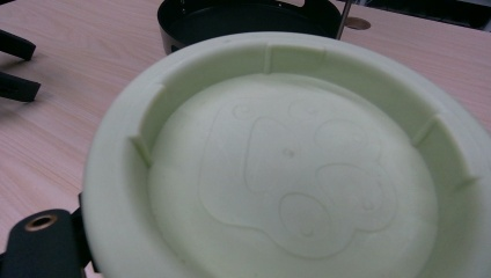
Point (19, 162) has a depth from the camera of nine inches.
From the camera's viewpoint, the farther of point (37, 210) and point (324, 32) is point (324, 32).
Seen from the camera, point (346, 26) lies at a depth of sixteen inches.
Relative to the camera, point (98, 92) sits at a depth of eleven inches.
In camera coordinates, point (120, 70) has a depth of twelve inches.
